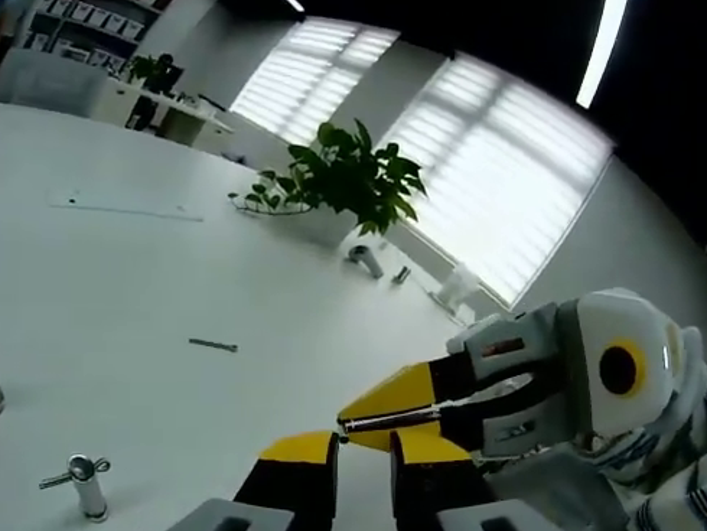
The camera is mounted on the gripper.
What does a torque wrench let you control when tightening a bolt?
The amount of torque applied
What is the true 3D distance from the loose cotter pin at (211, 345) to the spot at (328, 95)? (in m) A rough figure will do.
About 3.36 metres.
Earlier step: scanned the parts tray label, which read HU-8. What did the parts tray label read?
HU-8
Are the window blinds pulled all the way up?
No, they're down.
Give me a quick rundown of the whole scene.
A robot workspace on a big white table, with yellow-tipped gripper fingers at the bottom and a second gripper reaching in from the right. Small metal pins and hardware are spread over the table. A leafy green plant, bright windows with blinds, and office furniture are in the background.
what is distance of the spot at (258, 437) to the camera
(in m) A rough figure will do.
About 0.21 metres.
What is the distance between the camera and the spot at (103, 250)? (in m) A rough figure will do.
About 0.26 metres.
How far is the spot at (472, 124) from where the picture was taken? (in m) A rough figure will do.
About 2.32 metres.
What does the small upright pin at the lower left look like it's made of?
Shiny metal
